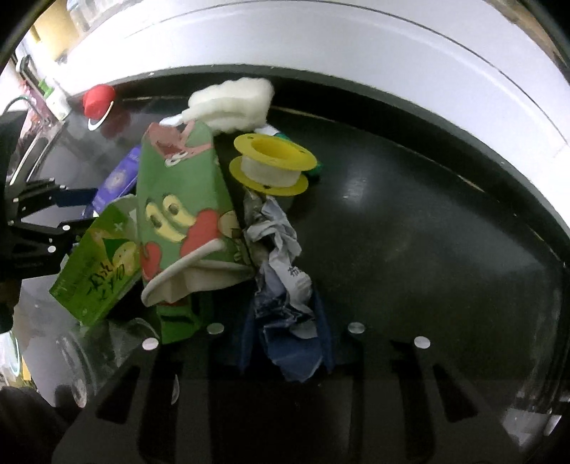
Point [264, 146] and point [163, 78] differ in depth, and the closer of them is point [264, 146].
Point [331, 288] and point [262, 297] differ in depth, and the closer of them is point [262, 297].
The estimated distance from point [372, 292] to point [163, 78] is 33.1 centimetres.
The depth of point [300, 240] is 14.6 centimetres.
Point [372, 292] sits 13.1 centimetres from the camera.
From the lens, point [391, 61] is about 11.7 centimetres away.
